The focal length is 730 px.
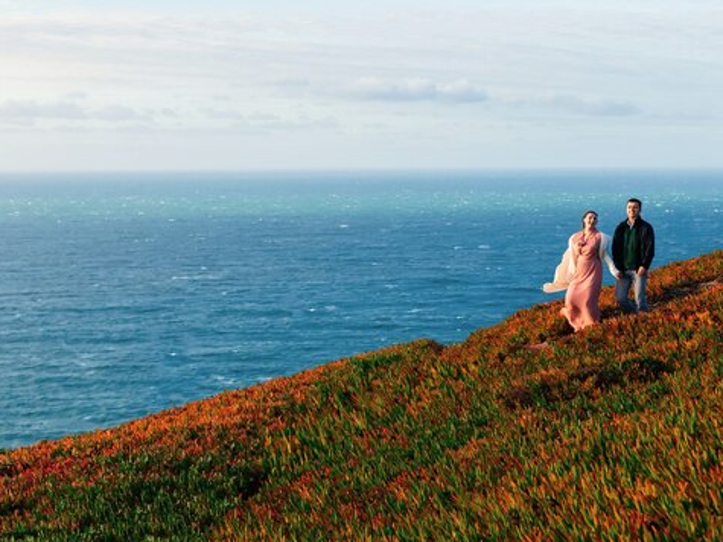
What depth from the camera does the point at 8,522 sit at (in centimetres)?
964

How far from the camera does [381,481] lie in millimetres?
8828

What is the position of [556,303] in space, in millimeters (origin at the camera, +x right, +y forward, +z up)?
(5199, 19587, -880)

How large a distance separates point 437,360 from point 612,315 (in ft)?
16.3

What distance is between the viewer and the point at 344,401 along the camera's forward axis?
13555 mm

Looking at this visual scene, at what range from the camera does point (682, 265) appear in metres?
21.3

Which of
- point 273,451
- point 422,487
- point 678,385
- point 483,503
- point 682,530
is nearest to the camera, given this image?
point 682,530

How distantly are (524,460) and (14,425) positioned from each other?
70995mm

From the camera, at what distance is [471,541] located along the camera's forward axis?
562cm

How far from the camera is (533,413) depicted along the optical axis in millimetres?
10045

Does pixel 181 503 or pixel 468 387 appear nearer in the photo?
pixel 181 503

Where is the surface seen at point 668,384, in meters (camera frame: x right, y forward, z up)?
(4.19, 10.03, -1.55)

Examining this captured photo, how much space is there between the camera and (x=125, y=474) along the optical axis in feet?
36.5

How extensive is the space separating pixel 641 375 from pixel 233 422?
701 centimetres

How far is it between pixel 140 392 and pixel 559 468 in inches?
2945

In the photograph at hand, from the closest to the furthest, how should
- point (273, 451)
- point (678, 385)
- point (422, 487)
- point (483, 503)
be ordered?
point (483, 503) → point (422, 487) → point (678, 385) → point (273, 451)

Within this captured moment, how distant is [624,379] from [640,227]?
585 centimetres

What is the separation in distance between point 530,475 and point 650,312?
8.93 meters

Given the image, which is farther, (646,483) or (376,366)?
(376,366)

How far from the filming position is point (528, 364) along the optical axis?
42.9 feet

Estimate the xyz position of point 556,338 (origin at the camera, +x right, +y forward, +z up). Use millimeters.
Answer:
(4028, 15168, -1406)

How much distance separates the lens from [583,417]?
9492 mm

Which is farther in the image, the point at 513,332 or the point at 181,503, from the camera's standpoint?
the point at 513,332
